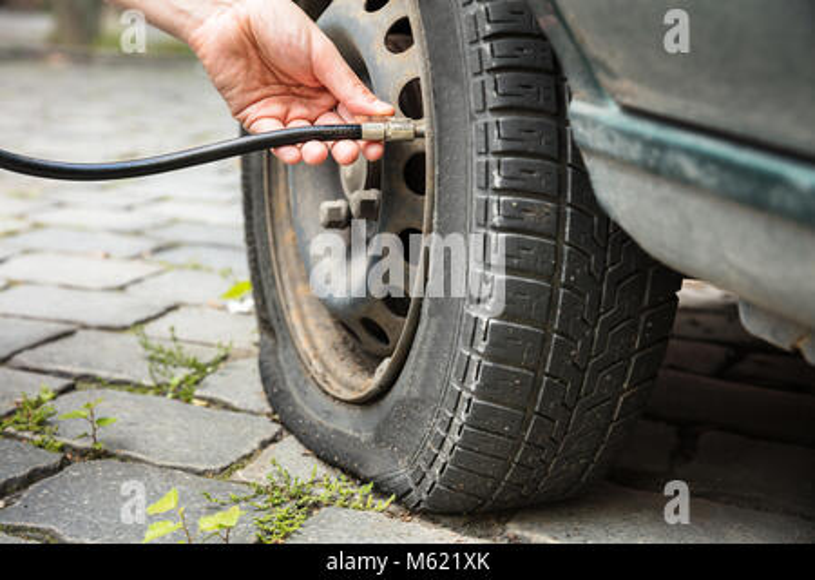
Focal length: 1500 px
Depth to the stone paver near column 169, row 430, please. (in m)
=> It's 1.250 m away.
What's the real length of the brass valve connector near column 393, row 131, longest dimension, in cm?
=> 4.6 cm or so.
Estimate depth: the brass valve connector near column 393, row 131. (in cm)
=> 111.7 cm, roughly.
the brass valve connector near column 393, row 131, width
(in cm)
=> About 1.5 cm.
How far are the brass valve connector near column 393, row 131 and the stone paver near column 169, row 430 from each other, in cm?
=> The distance is about 33.0 cm.
